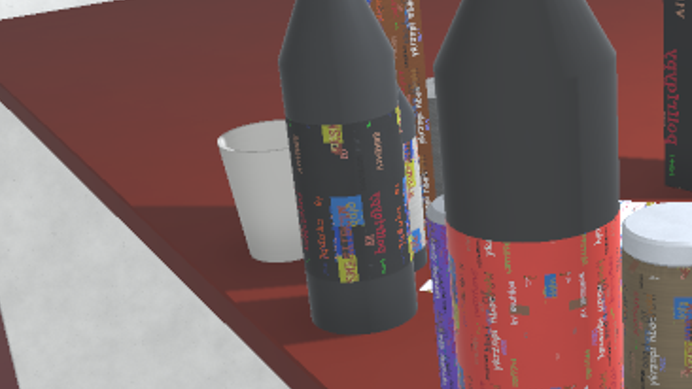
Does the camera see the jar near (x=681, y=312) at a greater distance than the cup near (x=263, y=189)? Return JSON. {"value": false}
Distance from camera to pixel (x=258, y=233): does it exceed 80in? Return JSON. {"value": false}
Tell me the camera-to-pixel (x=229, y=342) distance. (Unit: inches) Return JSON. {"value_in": 94}
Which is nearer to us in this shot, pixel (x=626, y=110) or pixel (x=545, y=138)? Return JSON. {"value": "pixel (x=545, y=138)"}
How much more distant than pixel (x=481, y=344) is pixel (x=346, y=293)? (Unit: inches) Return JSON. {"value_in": 9}
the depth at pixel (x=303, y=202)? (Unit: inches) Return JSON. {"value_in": 35}
